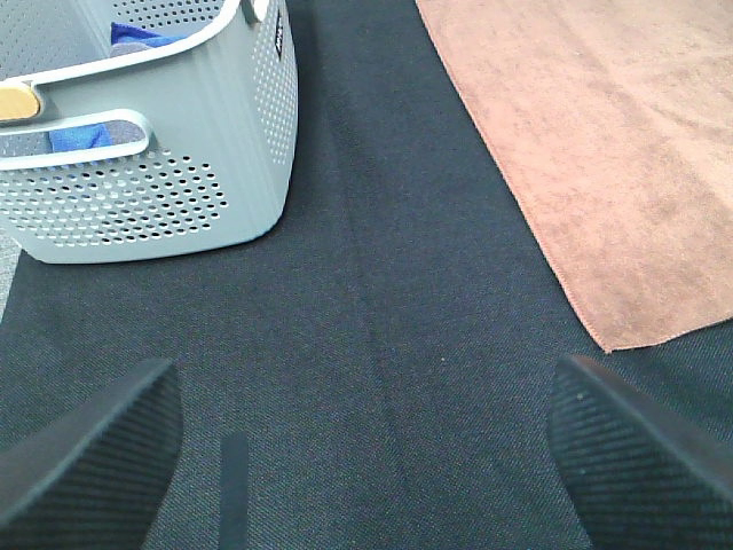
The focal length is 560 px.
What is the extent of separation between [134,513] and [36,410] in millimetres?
358

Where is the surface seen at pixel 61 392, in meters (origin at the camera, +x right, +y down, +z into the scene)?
(-0.214, 0.101, 0.403)

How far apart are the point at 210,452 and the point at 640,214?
1.186ft

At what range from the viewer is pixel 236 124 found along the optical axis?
39.0 centimetres

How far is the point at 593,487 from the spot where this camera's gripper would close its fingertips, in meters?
0.05

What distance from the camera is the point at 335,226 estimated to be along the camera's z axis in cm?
47.7

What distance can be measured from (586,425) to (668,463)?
0.02m

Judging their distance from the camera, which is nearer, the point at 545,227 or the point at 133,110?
the point at 133,110

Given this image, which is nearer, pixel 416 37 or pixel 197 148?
pixel 197 148

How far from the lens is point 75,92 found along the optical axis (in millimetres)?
329

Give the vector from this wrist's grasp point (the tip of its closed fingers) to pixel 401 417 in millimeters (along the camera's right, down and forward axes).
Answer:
(24, 76, 243)

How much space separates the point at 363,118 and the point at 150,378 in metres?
0.49

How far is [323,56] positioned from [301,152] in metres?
0.16

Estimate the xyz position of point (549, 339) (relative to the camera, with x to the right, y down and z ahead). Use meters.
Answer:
(0.126, 0.061, 0.387)

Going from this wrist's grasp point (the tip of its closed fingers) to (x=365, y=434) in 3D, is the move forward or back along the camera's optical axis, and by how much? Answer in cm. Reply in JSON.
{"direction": "forward", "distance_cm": 23.8}

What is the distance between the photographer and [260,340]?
41.2 centimetres

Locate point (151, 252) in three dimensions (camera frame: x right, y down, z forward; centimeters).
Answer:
(-17.4, 0.2, 46.5)

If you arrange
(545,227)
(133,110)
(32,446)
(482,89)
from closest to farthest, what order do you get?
(32,446) → (133,110) → (545,227) → (482,89)

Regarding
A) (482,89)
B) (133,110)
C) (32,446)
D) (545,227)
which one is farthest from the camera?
(482,89)

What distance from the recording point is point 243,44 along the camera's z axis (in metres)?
0.38

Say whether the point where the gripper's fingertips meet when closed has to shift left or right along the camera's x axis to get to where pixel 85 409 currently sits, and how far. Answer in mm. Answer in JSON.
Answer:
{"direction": "left", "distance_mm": 46}

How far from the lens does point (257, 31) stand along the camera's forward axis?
1.363ft

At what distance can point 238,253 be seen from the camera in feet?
1.54

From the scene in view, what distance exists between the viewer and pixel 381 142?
21.18 inches

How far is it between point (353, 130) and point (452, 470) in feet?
1.10

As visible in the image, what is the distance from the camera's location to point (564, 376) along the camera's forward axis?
11.4cm
